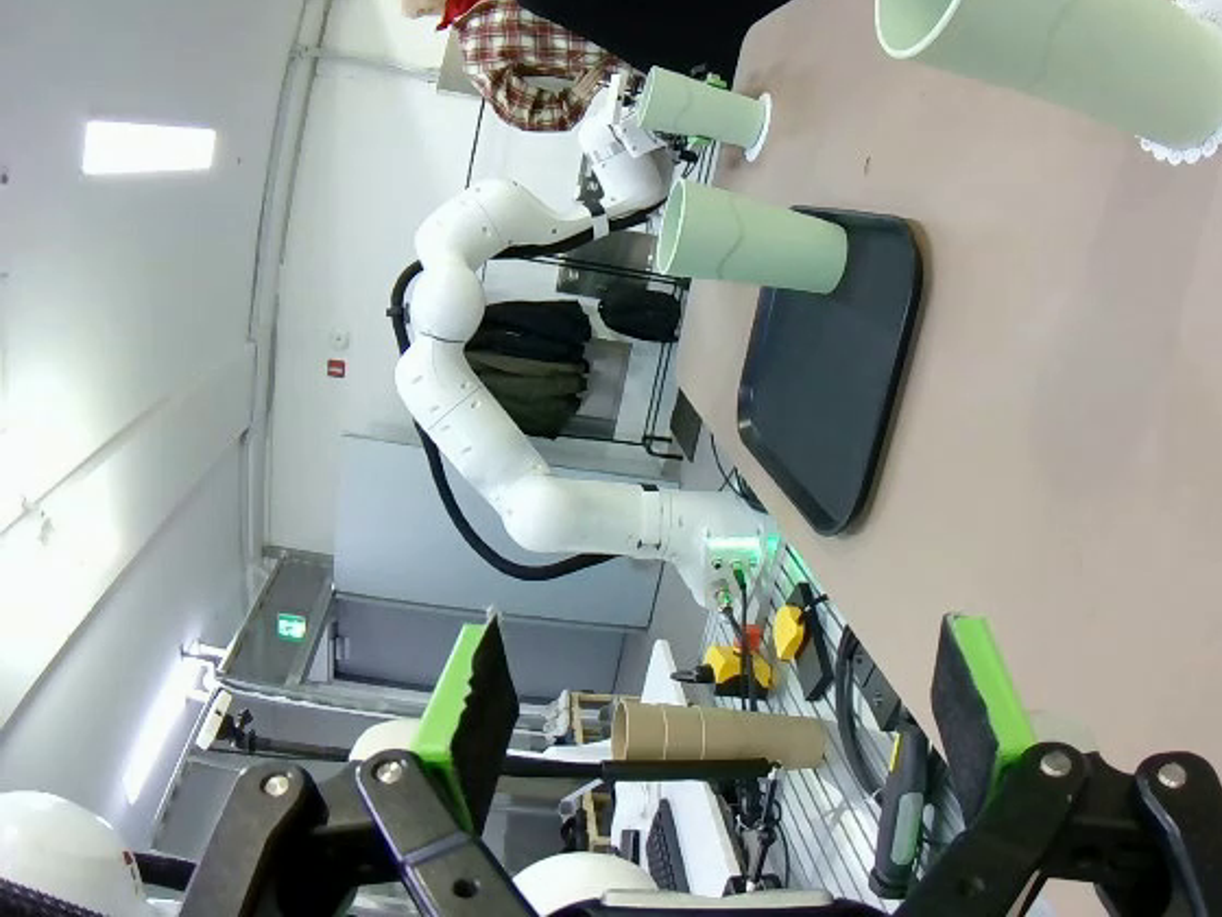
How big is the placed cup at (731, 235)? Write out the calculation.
Actual size ≈ 16.8 cm
Opposite edges: (662, 225), (846, 252)
Size in the image = √((846 - 662)² + (252 - 225)²) = 186 px
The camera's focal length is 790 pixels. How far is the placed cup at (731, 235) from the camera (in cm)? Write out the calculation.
Depth = focal length × actual size / size in the image = 790 × 16.8 / 186 = 71.4 cm
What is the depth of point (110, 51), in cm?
198.4
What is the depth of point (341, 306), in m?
4.24
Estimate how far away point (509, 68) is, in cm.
222.0
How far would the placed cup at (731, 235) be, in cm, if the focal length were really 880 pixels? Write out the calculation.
Depth = focal length × actual size / size in the image = 880 × 16.8 / 186 = 79.5 cm
